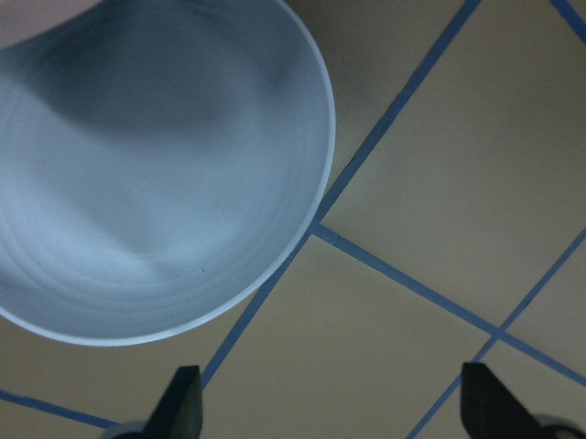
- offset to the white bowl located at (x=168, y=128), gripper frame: 9 centimetres to the left / 10 centimetres up / 10 centimetres forward
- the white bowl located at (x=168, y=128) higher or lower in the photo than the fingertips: higher
